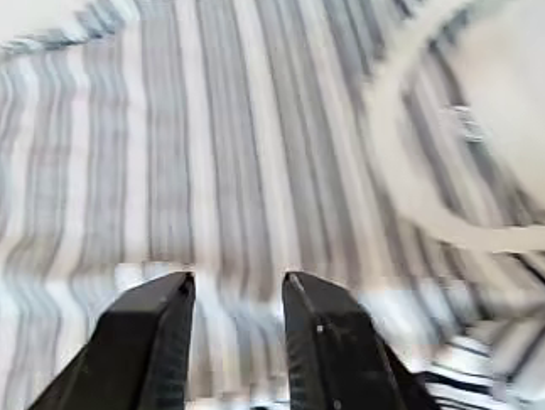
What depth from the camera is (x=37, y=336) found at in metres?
0.23

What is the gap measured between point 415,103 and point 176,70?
14.1cm

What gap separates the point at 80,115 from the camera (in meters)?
0.31

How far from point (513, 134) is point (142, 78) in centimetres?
20.5

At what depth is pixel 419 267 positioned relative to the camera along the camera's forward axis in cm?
20.4

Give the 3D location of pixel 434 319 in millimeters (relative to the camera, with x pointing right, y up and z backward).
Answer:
(58, -41, -181)

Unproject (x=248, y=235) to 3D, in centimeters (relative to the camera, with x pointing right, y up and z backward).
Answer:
(-1.1, -1.4, -23.6)

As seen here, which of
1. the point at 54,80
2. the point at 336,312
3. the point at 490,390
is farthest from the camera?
the point at 54,80

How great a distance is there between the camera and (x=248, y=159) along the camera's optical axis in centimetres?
26.2

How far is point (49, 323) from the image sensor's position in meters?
0.24

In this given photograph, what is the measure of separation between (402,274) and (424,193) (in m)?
0.04

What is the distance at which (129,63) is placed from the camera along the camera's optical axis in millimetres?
322

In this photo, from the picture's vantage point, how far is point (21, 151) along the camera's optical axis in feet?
1.00

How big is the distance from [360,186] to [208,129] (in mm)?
92

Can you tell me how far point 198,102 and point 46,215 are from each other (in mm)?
104

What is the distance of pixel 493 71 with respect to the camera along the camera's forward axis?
0.846 ft

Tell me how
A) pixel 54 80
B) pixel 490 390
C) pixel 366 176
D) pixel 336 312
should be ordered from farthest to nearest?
pixel 54 80, pixel 366 176, pixel 490 390, pixel 336 312

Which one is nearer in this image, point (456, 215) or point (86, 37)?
point (456, 215)

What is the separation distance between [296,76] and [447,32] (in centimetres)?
7.8

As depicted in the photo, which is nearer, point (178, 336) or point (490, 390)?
point (178, 336)

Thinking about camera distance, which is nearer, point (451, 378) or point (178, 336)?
point (178, 336)

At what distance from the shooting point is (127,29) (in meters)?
0.34

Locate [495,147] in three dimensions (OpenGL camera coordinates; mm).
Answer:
(99, 25, -236)
